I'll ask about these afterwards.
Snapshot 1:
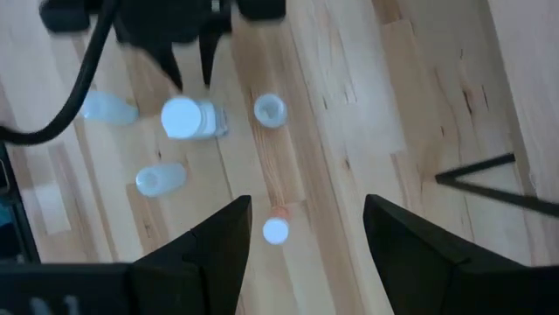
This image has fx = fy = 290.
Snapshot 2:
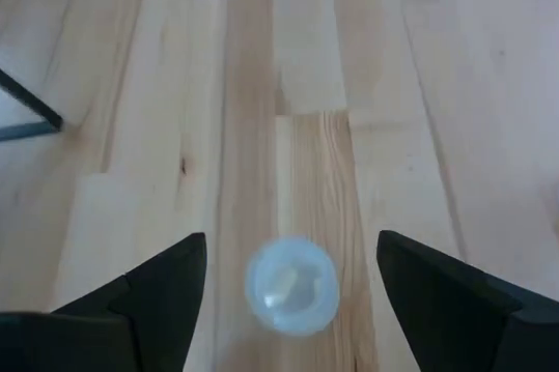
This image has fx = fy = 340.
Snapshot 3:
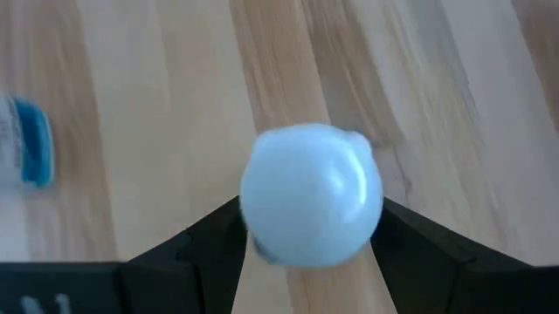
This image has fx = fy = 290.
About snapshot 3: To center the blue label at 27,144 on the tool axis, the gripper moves 136 mm to the left and 14 mm up.
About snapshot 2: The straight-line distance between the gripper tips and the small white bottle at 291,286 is 13 mm.
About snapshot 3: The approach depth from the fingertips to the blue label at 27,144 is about 36 mm.
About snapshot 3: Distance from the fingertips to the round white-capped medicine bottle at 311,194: 36 mm.
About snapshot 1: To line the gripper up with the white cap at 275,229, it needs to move 17 mm to the left.
